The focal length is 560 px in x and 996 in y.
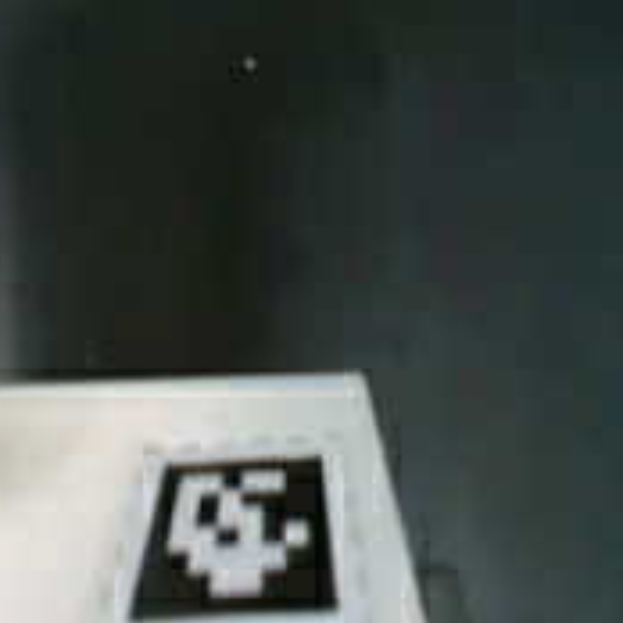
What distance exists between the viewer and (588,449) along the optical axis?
0.494ft

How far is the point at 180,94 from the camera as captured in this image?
0.13 m

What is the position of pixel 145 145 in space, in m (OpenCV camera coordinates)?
(-0.039, -0.022, 0.130)

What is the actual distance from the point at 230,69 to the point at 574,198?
0.08 m

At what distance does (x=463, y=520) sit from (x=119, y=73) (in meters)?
0.11

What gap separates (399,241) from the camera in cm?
13.8

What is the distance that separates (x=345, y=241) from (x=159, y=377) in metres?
0.05

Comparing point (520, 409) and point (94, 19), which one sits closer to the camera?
point (94, 19)

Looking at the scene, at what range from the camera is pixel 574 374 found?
147 millimetres

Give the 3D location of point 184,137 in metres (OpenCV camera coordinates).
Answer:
(-0.030, -0.023, 0.131)

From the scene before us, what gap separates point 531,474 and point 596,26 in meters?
0.06

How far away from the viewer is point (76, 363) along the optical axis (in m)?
0.14

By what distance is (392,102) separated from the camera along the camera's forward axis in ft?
0.44

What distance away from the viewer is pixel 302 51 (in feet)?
0.42

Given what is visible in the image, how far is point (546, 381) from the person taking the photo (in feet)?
0.48

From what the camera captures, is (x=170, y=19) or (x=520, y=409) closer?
(x=170, y=19)

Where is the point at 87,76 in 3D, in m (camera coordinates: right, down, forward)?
(-0.051, -0.030, 0.127)

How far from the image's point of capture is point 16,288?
5.25 inches

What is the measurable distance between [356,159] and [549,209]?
0.05 meters
